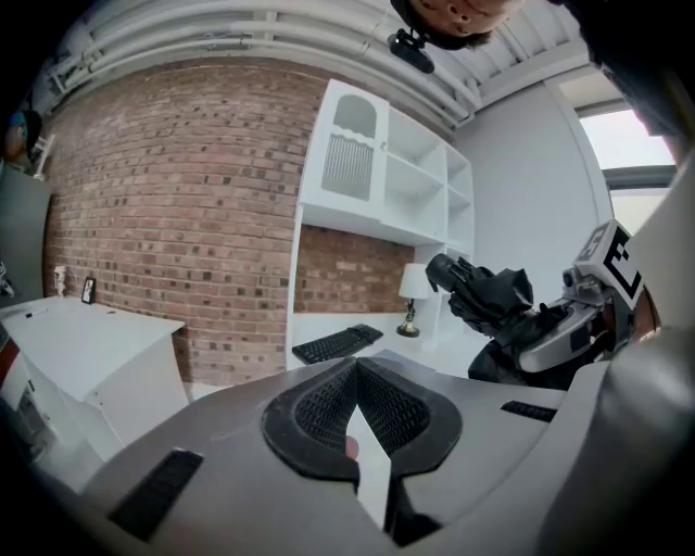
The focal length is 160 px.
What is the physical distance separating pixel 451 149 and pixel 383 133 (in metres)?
0.55

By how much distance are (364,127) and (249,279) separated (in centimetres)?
84.8

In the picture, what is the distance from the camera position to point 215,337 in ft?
2.16

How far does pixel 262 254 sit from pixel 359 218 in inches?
19.35

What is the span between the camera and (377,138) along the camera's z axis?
56.2 cm

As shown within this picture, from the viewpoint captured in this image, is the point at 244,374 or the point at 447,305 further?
the point at 447,305

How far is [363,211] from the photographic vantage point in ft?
1.83

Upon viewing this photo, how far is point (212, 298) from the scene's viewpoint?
2.123 ft

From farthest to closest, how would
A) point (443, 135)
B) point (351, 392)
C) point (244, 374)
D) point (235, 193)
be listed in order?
point (443, 135) > point (244, 374) > point (235, 193) > point (351, 392)

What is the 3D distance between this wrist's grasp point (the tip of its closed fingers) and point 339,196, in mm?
528

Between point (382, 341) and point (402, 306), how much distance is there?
41.9 centimetres

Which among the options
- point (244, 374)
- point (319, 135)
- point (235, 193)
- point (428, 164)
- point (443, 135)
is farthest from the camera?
point (443, 135)

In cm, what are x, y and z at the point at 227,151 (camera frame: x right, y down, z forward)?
(-63.5, -63.8, 59.8)

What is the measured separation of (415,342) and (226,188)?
1.19 metres

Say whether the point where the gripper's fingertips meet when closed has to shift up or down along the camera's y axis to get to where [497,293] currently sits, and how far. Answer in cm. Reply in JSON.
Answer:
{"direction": "up", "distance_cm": 3.5}

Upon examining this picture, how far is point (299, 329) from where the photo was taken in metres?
0.72

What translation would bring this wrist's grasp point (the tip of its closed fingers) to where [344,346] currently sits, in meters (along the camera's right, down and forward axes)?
(-0.035, 0.209, 0.470)

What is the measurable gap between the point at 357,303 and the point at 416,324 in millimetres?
359

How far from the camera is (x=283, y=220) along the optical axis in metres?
0.75

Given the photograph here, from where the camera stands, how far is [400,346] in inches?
26.50

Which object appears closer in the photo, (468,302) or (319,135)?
(468,302)

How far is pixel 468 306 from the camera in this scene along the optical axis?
0.16 meters

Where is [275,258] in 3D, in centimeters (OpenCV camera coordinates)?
(-37.2, -8.4, 75.4)

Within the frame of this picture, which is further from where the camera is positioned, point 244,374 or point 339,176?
point 244,374

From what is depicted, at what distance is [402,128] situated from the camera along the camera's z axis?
27.94 inches

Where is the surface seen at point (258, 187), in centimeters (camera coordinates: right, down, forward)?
(-45.8, -43.9, 69.0)

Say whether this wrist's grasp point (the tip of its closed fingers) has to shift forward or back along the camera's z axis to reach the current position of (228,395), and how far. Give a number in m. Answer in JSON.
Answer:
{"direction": "back", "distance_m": 0.053}
